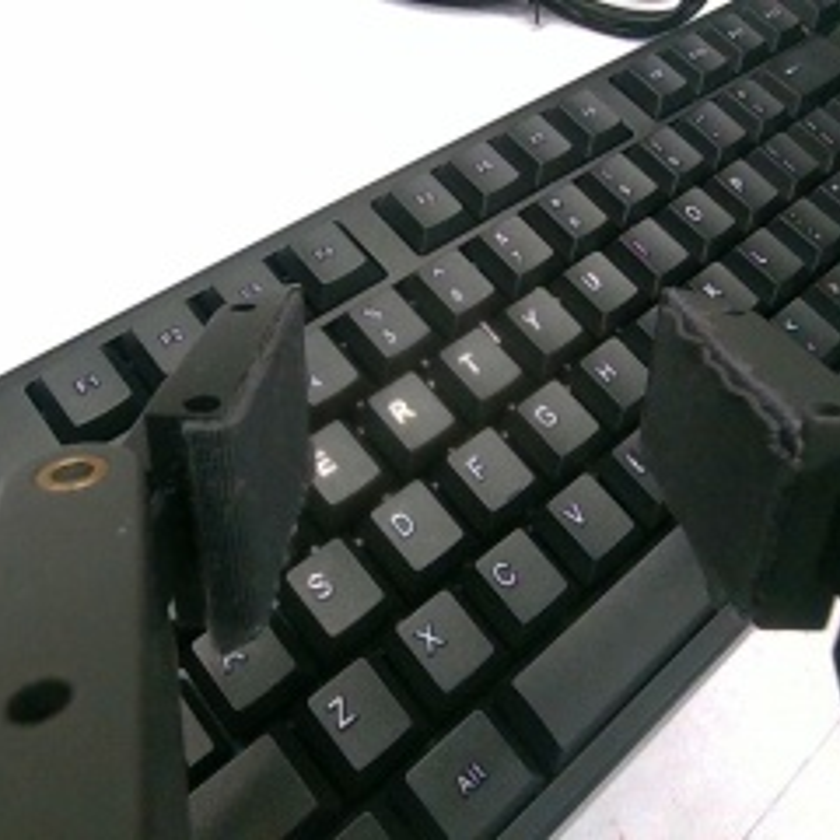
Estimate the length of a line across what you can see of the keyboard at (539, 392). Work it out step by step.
Actual span ≈ 13.2 cm
Opposite edges: (420, 161), (692, 687)
Apparent span = √((692 − 420)² + (687 − 161)²) = 592 px
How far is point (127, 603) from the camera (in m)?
0.06
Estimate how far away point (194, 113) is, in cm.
21.0
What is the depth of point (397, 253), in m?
0.17
